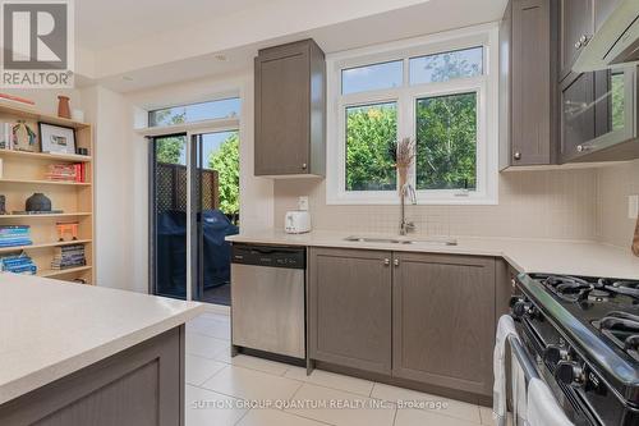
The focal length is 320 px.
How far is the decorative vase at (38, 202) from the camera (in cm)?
318.0
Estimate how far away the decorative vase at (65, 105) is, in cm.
341.4
